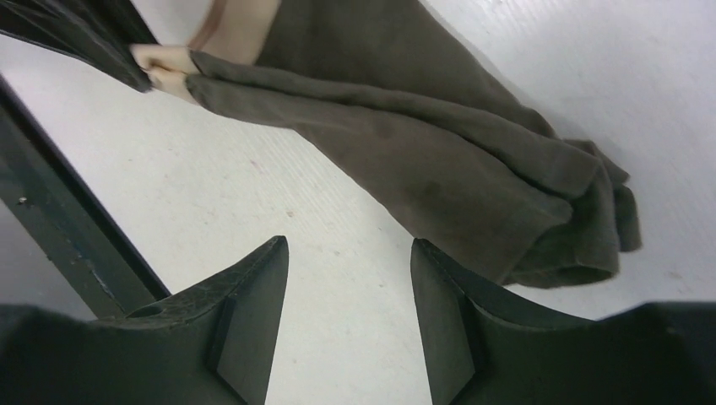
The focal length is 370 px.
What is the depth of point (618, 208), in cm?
17.1
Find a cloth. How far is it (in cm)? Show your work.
Pixel: (359, 76)
Edge pixels: (265, 27), (631, 249)
Size in the image = sqrt((631 - 265)^2 + (249 - 27)^2) = 428 px
Actual size: about 21.9 cm
Distance from the camera = focal length * actual size / size in the image = 370 * 21.9 / 428 = 18.9 cm
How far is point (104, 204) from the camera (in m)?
0.359
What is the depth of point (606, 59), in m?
0.156
